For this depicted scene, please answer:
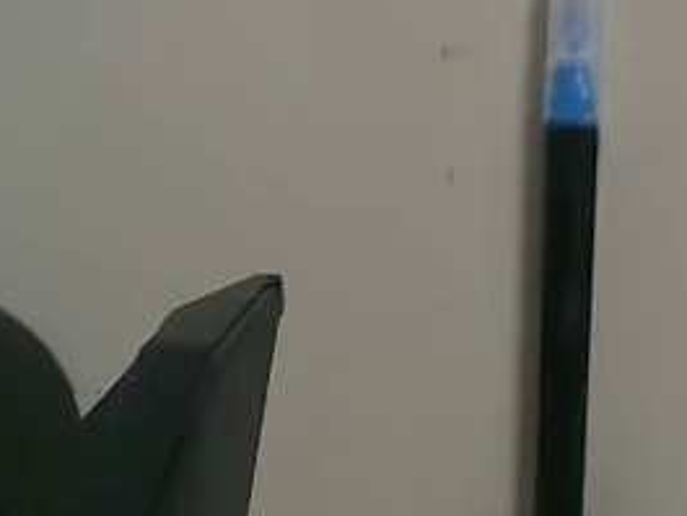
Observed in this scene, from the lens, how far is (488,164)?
0.201 m

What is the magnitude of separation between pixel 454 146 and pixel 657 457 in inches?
2.88

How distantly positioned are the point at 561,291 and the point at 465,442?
36 millimetres

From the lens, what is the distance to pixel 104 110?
0.216 metres

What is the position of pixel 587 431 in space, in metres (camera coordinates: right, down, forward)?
(0.048, 0.034, 0.197)

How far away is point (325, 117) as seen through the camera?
20.7 cm

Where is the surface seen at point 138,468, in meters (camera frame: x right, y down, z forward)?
(-0.017, 0.018, 0.088)

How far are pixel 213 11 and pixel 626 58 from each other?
8.3 cm

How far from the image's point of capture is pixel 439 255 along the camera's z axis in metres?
0.203

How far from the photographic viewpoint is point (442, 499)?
202 mm

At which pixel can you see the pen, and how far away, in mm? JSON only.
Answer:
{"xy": [563, 348], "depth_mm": 190}

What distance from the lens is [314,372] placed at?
0.207m

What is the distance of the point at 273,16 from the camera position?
0.210 metres

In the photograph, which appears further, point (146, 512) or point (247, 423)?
point (247, 423)

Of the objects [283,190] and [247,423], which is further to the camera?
[283,190]

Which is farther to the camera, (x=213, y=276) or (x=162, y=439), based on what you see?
(x=213, y=276)

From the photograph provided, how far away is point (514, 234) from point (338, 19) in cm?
5.6

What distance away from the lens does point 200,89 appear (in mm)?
212
